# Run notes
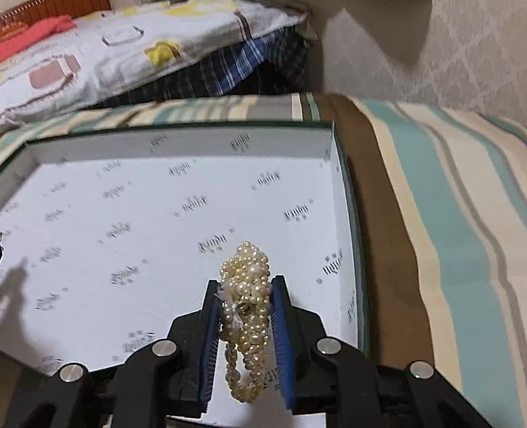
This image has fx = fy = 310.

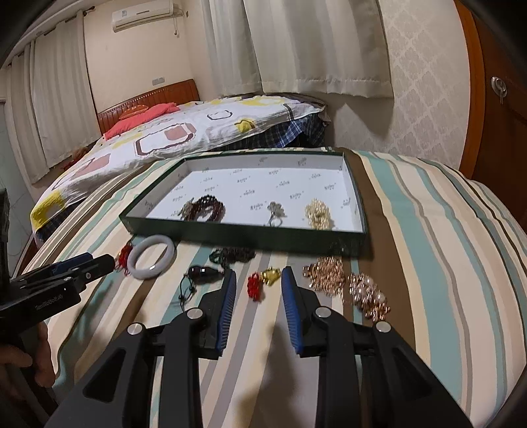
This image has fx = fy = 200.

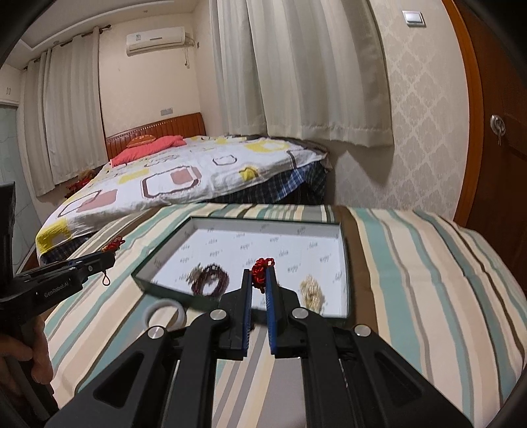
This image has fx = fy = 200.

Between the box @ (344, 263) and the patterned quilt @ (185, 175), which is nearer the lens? box
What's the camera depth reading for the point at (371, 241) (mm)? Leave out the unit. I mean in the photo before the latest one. 202
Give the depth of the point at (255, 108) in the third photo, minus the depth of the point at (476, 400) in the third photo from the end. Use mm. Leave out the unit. 1157
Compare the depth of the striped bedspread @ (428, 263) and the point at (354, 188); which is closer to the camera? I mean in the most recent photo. striped bedspread @ (428, 263)
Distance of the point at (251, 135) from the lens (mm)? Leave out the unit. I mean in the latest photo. 1375
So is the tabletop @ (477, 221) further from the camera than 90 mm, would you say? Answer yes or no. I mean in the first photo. yes
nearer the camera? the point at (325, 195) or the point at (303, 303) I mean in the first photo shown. point at (303, 303)
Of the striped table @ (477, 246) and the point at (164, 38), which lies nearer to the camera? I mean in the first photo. striped table @ (477, 246)
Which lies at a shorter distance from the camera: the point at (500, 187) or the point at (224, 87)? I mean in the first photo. point at (500, 187)
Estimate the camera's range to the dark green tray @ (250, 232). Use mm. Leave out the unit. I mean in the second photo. 204
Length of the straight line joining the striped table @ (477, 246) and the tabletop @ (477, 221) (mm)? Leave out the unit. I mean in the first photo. 28
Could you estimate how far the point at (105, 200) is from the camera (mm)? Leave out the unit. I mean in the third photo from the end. 230
